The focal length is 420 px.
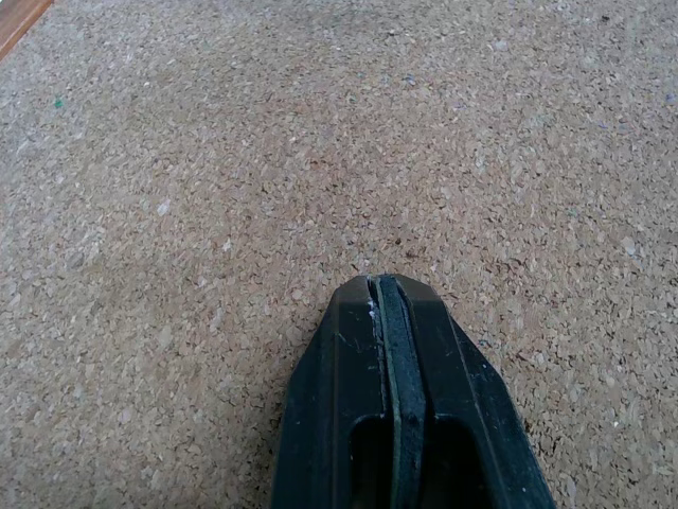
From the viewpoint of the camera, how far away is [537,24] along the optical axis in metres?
0.140

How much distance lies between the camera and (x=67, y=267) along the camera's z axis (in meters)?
0.115

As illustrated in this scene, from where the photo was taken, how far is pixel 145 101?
140 mm

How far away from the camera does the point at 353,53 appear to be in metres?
0.141

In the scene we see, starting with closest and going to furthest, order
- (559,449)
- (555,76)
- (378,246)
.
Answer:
1. (559,449)
2. (378,246)
3. (555,76)

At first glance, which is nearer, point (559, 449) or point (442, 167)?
point (559, 449)

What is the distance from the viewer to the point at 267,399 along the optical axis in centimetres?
9.6

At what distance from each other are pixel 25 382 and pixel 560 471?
0.124 metres

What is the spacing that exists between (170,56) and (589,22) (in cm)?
14.6

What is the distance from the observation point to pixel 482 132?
4.86 inches

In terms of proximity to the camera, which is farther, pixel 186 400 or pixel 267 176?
pixel 267 176

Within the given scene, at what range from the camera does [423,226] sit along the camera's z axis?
0.111 m

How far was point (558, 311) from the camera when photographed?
99 mm

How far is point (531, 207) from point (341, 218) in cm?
5.1

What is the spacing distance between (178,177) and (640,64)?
0.486 feet

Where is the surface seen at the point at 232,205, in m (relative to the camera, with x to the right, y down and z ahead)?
(-0.030, -0.015, 0.119)

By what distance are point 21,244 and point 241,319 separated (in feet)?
0.234

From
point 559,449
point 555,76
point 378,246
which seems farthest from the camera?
point 555,76

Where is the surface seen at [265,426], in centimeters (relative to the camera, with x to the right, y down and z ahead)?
(-1.6, 3.8, 9.3)

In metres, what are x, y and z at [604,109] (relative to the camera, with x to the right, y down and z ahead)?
(0.080, -0.044, 0.123)

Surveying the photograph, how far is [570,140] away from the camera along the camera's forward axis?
0.120 metres

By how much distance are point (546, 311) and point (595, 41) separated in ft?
0.322

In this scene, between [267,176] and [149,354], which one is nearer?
[149,354]
